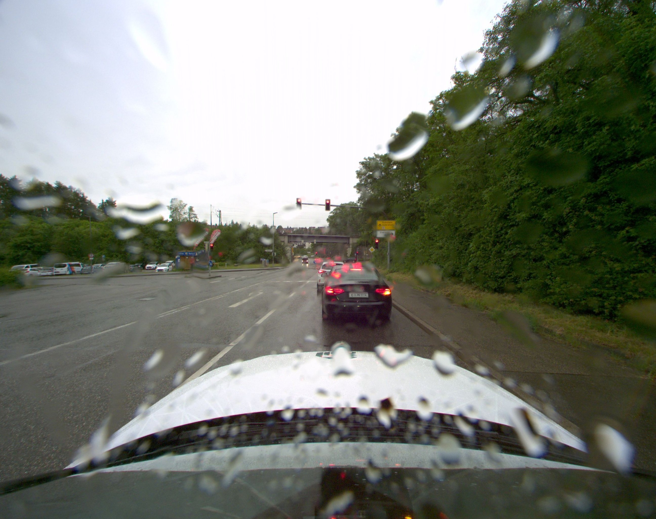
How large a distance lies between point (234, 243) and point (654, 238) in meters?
64.7

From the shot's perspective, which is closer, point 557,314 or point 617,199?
point 617,199

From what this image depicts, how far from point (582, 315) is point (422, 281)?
7941mm

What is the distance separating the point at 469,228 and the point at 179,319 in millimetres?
10185

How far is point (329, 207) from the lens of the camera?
20933mm

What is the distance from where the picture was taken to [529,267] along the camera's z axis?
21.9ft

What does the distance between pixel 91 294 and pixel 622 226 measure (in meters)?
19.4

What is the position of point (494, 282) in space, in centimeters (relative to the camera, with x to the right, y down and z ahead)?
(525, 79, 797)

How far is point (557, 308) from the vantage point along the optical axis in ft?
18.8

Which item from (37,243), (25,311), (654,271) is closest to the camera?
(654,271)

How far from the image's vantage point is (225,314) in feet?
22.8

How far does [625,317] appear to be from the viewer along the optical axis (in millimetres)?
4431

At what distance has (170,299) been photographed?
988cm

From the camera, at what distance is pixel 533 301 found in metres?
6.51

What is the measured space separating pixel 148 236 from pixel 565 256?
215 feet

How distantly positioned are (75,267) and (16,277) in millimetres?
26138

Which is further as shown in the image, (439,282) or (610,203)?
(439,282)

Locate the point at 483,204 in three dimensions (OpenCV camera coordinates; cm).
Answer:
(500, -175, 814)

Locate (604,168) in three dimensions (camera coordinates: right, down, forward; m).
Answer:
(5.26, -1.70, 4.75)

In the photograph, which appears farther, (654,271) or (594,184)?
(594,184)

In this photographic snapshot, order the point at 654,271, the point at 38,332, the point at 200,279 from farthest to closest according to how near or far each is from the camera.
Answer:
the point at 200,279, the point at 38,332, the point at 654,271

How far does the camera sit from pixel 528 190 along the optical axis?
241 inches

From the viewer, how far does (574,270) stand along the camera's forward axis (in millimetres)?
5292
